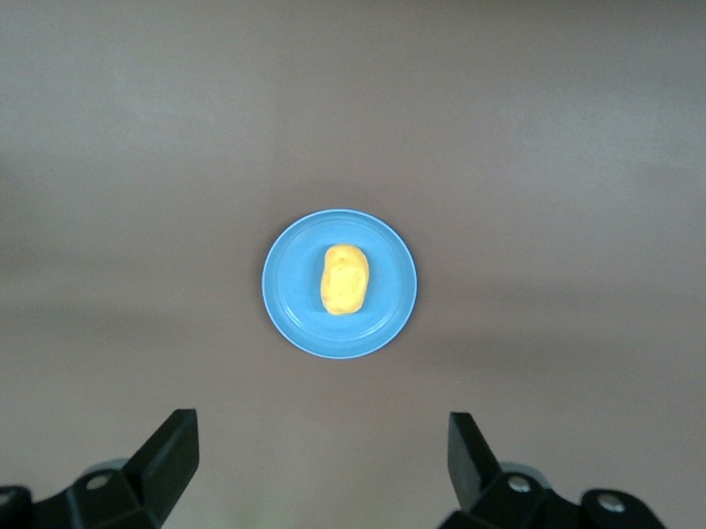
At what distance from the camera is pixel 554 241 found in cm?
56.0

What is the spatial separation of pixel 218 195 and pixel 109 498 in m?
0.48

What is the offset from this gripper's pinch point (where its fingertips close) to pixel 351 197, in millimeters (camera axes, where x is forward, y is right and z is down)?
(383, 5, -147)

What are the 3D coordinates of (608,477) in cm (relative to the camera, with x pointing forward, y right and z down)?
(62.2, 37.2, 31.2)

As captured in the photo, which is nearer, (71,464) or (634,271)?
(634,271)

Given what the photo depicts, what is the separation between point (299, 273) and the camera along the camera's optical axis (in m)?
0.56

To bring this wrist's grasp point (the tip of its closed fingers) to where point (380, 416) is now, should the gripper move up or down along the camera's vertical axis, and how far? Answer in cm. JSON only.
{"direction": "down", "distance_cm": 15.3}

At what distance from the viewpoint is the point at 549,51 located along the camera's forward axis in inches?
20.31

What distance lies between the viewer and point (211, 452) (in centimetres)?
61.3

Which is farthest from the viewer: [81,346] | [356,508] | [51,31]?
[356,508]

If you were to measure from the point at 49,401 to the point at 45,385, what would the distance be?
25 millimetres

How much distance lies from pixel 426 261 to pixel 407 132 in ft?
0.55

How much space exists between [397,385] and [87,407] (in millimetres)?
438

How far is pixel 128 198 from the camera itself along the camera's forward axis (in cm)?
54.4

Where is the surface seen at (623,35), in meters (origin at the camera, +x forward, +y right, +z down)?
(0.514, 0.326, -0.280)

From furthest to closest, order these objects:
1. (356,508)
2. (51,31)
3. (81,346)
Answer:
(356,508) → (81,346) → (51,31)

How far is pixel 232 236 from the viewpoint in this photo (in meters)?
0.56

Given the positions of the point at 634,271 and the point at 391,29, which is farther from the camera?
the point at 634,271

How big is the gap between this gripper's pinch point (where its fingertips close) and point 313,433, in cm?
48.2

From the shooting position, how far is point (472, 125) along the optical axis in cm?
53.2

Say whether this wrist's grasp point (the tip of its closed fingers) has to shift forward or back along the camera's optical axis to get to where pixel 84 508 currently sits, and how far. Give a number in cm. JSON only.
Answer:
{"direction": "back", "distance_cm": 6.7}

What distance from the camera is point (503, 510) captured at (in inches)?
3.75

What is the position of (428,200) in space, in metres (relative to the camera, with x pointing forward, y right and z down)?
(0.549, 0.093, -0.085)

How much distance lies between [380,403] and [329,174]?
32.3 cm

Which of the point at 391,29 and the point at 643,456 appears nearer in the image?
the point at 391,29

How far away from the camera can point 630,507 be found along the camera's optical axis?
0.09 m

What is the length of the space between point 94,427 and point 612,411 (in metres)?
0.74
